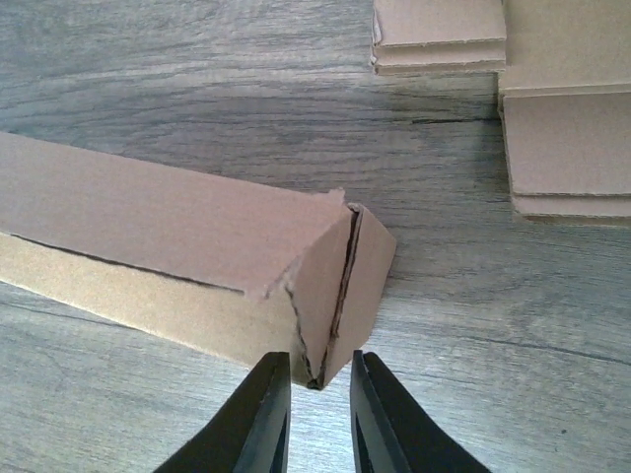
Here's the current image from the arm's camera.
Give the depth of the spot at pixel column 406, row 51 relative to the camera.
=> Approximately 6.5 inches.
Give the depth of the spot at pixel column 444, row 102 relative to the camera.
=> Approximately 7.4 inches.
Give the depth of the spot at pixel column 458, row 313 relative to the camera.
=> Approximately 7.0 inches.
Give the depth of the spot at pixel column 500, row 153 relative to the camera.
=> Approximately 7.1 inches.
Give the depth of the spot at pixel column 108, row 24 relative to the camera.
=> Approximately 9.9 inches.
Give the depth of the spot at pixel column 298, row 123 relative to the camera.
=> Approximately 8.2 inches.
